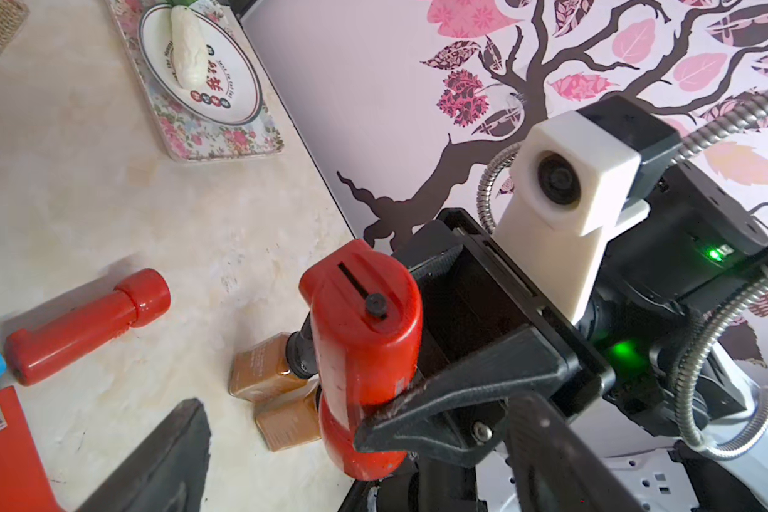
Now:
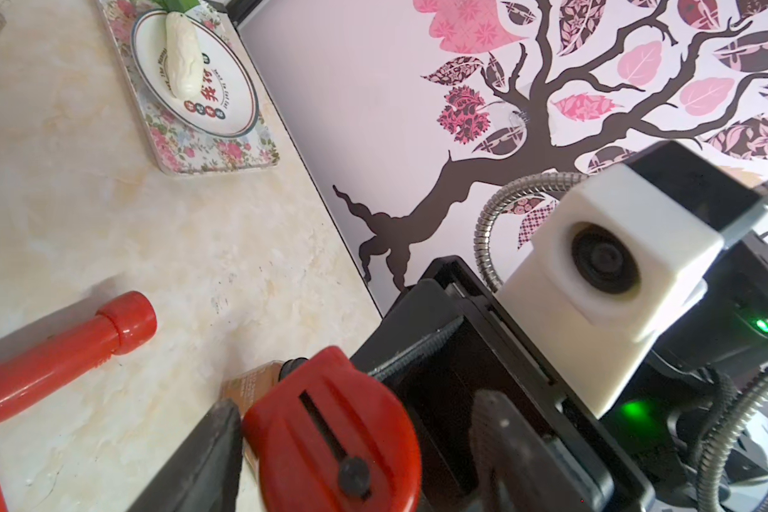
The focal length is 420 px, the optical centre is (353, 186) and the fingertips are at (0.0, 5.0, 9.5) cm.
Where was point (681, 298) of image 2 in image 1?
[615, 204]
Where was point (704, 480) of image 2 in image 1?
[680, 401]
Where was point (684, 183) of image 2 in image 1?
[619, 121]
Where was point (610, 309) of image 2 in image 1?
[565, 215]
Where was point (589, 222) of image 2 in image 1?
[546, 150]
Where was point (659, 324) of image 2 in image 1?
[602, 223]
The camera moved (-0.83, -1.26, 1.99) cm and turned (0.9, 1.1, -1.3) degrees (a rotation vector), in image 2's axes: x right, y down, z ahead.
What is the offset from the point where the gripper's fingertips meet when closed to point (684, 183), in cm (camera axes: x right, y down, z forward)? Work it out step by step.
Same point in image 1: (619, 121)
Lens distortion: small
With the camera's turn undone = (619, 121) rotated by (-0.9, -1.1, 1.3) degrees = (609, 134)
Disparity in x = 609 − 684 = -75 px
Pixels from centre = 609 − 353 = 256 px
Depth = (focal length × move right − pixels from centre × move ahead) ÷ disparity = (420 × (-0.83) − 256 × 1.99) ÷ (-75) = (-348.6 − 509.44) ÷ (-75) = -858.04 ÷ (-75) = 11.4 cm
Right of the camera = (x − centre x) × depth ÷ focal length = (684 − 353) × 11.4 ÷ 420 = 9.0 cm
Down from the camera = (y − centre y) × depth ÷ focal length = (183 − 186) × 11.4 ÷ 420 = -0.1 cm
From the fingertips = (right, down, depth) − fingertips = (9.0, -0.1, 11.4) − (0.0, 5.0, 9.5) = (9.0, -5.1, 1.9) cm
If I closed now, would that point be between the fingertips? no
